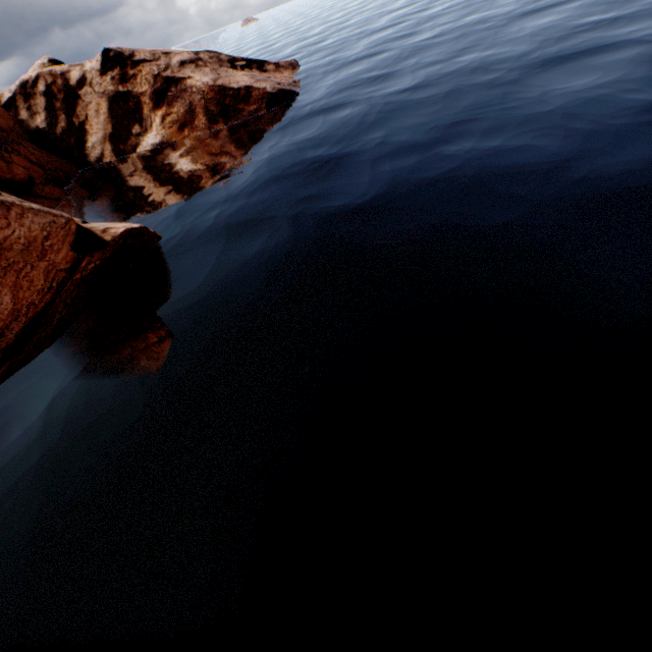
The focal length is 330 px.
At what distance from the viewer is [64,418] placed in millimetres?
12523

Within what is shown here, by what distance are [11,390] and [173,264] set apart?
9337 millimetres

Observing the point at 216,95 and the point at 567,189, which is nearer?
the point at 567,189

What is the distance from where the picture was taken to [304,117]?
32.0m

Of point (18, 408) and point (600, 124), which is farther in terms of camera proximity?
point (600, 124)

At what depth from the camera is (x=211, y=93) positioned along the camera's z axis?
37.0 m

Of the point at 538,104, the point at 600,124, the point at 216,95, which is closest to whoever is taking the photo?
the point at 600,124

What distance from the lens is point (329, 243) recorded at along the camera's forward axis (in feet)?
52.0

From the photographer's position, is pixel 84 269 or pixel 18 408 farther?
pixel 84 269

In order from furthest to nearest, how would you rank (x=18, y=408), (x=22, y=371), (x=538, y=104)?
1. (x=538, y=104)
2. (x=22, y=371)
3. (x=18, y=408)

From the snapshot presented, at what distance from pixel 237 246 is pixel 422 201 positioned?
1006 centimetres

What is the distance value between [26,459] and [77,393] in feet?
8.76

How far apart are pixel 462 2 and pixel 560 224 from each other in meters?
64.4

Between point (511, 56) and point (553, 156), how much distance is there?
19.5 meters

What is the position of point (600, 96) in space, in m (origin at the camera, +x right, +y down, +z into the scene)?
(15.75, -13.18, 18.70)

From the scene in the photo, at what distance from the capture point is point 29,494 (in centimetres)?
1062

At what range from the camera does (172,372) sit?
12.7 m

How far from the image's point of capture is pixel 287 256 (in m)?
16.1

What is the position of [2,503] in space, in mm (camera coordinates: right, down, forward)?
(-10557, 5802, 10641)

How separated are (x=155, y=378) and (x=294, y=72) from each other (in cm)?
5466

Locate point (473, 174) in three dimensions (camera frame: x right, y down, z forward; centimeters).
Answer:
(751, -772, 1662)

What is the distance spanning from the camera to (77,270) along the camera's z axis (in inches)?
625

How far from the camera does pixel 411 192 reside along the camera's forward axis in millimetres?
17109
